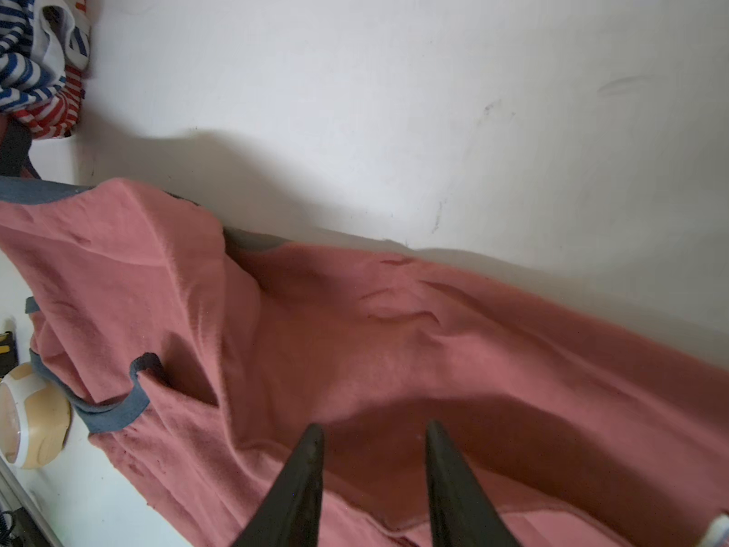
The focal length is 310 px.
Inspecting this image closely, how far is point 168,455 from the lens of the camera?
25.1cm

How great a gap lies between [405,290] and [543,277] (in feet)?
0.192

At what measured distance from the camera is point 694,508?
10.4 centimetres

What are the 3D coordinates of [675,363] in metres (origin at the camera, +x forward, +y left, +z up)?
(0.101, -0.105, -0.028)

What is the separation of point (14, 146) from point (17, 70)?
0.061 metres

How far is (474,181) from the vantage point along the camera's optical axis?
0.433ft

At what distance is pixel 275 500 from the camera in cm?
7.0

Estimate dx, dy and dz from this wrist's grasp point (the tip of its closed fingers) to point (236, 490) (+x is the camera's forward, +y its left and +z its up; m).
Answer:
(0.110, 0.085, -0.084)

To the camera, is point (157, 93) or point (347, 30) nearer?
point (347, 30)

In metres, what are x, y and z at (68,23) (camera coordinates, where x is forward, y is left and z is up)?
(0.265, 0.254, 0.200)

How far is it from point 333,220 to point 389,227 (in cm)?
3.3

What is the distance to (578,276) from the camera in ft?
0.385

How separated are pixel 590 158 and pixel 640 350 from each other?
6.7cm

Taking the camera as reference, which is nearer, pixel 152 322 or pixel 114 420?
pixel 152 322

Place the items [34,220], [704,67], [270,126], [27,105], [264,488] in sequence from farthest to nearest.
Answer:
1. [27,105]
2. [34,220]
3. [270,126]
4. [704,67]
5. [264,488]

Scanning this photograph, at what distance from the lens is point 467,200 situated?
0.134 m

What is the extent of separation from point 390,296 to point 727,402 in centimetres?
12.0

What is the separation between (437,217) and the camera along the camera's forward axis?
14.0cm

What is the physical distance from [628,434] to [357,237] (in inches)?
5.22

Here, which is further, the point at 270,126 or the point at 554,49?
the point at 270,126

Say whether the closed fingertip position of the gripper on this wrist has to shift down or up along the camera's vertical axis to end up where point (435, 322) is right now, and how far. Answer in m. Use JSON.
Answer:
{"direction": "up", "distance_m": 0.028}

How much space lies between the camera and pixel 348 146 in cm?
15.8

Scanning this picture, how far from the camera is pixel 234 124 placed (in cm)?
19.6

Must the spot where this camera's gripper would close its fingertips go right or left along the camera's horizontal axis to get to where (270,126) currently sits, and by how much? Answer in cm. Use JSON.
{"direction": "left", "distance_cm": 5.7}

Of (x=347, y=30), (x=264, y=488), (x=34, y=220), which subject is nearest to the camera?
(x=264, y=488)

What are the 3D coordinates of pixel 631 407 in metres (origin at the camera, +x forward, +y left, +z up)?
(0.108, -0.096, -0.045)

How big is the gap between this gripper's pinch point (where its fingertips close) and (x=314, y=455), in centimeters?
2.0
